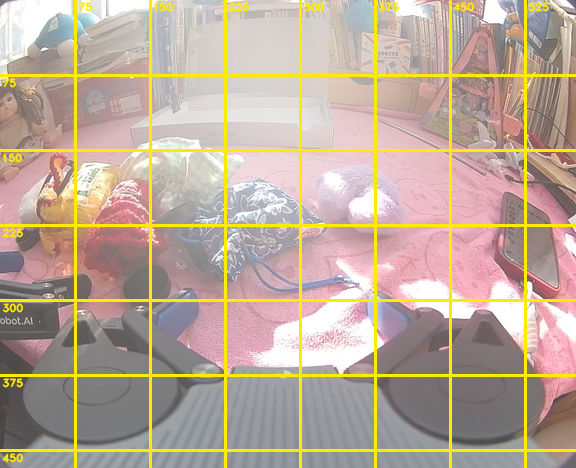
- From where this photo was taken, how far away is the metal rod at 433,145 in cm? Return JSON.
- {"answer_cm": 39.1}
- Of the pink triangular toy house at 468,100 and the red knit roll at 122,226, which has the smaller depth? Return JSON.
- {"answer": "red knit roll"}
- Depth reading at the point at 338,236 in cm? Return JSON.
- {"answer_cm": 20.7}
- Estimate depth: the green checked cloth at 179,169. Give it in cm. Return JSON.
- {"answer_cm": 20.5}
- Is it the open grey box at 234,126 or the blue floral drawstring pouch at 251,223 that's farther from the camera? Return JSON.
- {"answer": "open grey box"}
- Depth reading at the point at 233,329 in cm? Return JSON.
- {"answer_cm": 14.2}
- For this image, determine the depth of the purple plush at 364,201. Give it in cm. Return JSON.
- {"answer_cm": 19.8}
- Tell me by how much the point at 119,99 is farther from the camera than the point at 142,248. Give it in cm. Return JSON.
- {"answer_cm": 37.2}
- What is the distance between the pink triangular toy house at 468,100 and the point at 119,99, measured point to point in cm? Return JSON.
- {"answer_cm": 78.7}
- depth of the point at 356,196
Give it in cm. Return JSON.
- {"answer_cm": 20.7}
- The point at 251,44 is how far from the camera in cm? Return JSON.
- {"answer_cm": 48.0}
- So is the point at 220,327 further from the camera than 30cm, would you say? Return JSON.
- {"answer": false}
